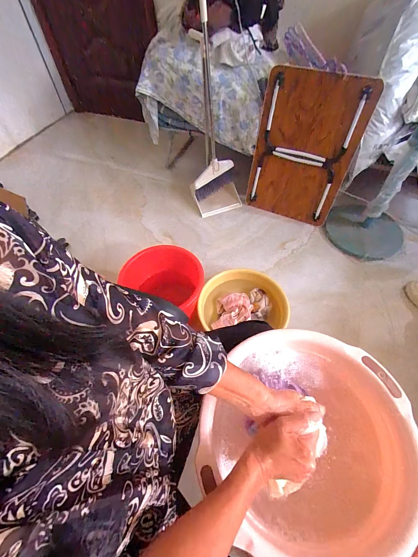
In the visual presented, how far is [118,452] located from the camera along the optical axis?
0.287 metres

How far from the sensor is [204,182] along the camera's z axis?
1.439m

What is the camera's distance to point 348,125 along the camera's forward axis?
46.40 inches

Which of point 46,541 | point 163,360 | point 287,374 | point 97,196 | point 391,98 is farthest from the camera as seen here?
point 97,196

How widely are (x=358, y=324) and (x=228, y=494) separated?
1059 mm

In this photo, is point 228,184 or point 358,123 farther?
point 228,184

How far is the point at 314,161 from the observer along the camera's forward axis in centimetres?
130.1

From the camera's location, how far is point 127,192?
1567 mm

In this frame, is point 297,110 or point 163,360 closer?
point 163,360

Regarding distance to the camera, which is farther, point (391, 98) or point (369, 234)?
point (369, 234)

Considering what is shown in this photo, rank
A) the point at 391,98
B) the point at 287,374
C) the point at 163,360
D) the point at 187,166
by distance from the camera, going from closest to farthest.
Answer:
the point at 163,360 → the point at 287,374 → the point at 391,98 → the point at 187,166

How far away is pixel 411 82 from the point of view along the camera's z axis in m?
1.132

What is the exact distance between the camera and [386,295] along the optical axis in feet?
4.162

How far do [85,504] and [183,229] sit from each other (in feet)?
4.300

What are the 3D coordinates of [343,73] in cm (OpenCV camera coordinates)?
(57.5, -87.6, 109.4)

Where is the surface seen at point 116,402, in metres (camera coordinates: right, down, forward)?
(-0.099, 0.133, 0.274)

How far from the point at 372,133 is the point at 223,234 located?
83.1 centimetres

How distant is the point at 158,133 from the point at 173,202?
379 millimetres

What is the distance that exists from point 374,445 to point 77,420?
0.507 m

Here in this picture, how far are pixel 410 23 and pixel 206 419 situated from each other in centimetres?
162.9

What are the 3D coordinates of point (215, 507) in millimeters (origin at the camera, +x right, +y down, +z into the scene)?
(8, 306, 342)

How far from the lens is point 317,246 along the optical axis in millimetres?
1385

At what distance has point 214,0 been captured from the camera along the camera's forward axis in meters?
1.043
